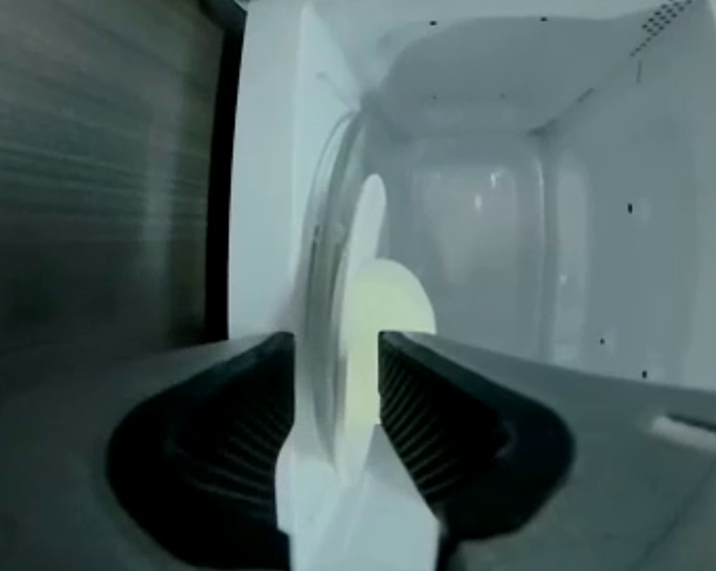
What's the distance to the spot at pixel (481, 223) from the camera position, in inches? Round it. Approximately 14 in.
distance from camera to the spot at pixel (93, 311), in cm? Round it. The spot at pixel (93, 311) sits about 8 cm away.
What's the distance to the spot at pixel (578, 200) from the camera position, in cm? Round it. Maybe 25 cm.
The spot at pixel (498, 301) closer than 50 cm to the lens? Yes
